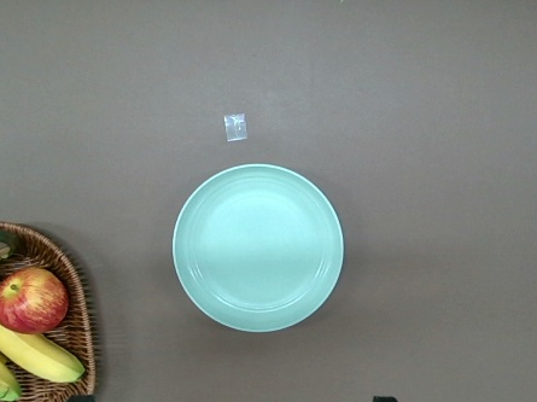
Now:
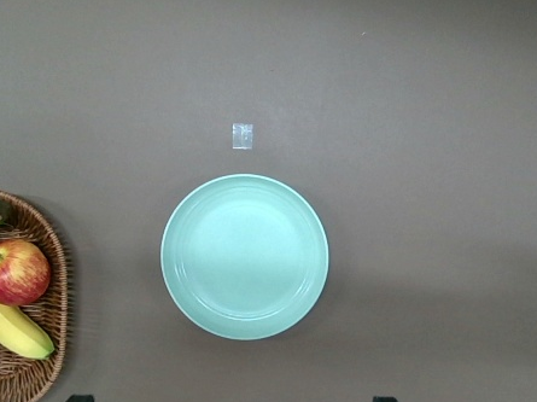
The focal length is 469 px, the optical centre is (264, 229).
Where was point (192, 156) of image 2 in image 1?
[188, 155]
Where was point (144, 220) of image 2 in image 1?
[151, 228]
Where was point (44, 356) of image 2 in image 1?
[75, 378]
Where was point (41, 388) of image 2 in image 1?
out of view
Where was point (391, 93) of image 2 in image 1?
[379, 58]
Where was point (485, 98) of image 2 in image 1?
[477, 47]
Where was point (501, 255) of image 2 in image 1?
[517, 204]
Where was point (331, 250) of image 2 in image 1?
[343, 227]
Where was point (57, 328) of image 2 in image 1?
[84, 349]
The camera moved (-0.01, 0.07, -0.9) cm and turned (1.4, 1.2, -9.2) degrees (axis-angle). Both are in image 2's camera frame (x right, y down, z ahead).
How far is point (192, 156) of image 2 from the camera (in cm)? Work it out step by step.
Match in image 1: (188, 155)
Lens distortion: small
Corrected for the turn = (188, 155) rotated by (-1.4, -1.2, 9.2) degrees = (190, 154)
Parallax in x = 190 - 192 = -2 px, too small to triangulate
Depth by eye ≈ 56.4 cm
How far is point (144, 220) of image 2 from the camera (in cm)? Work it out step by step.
Match in image 1: (151, 228)
Lens distortion: small
Corrected for the turn = (151, 228) rotated by (-1.4, -1.2, 9.2) degrees = (141, 221)
Parallax in x = 141 - 144 = -3 px, too small to triangulate
Depth by eye ≈ 57.3 cm
